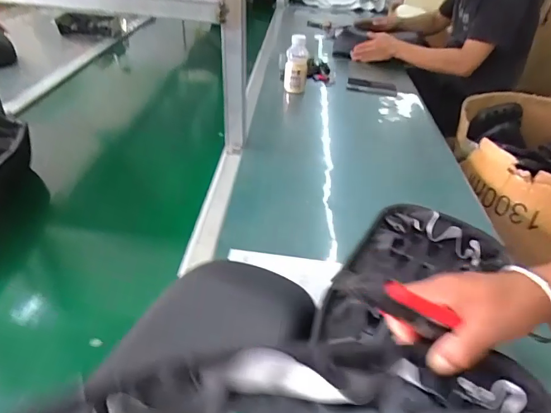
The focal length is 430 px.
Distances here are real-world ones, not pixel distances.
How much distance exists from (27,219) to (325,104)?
869mm

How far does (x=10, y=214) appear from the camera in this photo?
2.708 ft

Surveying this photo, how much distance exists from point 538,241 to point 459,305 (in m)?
0.750

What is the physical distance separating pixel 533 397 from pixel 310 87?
119.1 centimetres

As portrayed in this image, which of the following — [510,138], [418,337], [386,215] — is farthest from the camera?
[510,138]

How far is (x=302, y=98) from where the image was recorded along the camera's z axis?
4.240ft

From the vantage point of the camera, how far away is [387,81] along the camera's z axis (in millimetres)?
1429

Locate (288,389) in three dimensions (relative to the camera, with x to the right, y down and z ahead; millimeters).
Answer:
(10, 126, 292)

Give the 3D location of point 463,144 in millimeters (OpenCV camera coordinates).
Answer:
(505, -165, 1109)

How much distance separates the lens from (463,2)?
1.667 m

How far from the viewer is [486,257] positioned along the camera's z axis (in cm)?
59.1

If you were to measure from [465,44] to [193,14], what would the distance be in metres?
1.061

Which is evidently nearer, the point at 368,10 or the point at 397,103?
the point at 397,103

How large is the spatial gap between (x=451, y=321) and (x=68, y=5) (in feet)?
2.869

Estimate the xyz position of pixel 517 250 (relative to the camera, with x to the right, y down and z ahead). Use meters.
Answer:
(0.551, 0.100, 0.935)

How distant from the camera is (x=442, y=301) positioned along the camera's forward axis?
313 millimetres

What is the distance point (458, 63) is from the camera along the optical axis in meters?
1.516

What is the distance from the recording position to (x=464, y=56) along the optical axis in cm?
148.5

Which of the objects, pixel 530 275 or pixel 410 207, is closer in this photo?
pixel 530 275

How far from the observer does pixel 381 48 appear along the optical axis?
158.8cm

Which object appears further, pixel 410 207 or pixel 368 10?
pixel 368 10

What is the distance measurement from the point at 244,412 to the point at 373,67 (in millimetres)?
1506

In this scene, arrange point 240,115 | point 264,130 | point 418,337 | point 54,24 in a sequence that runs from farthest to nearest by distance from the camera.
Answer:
point 54,24, point 264,130, point 240,115, point 418,337
